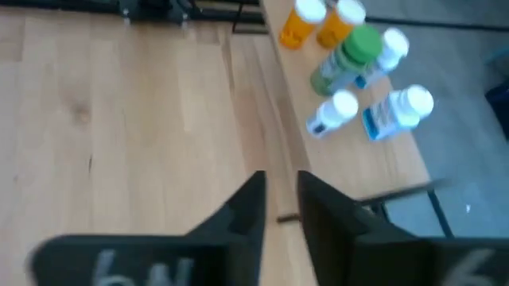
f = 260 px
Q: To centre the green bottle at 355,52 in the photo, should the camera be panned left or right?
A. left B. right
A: B. right
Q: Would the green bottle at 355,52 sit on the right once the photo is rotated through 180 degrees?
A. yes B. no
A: B. no
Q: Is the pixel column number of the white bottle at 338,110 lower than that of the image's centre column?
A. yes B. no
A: B. no
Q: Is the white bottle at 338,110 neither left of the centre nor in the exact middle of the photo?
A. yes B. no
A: A. yes
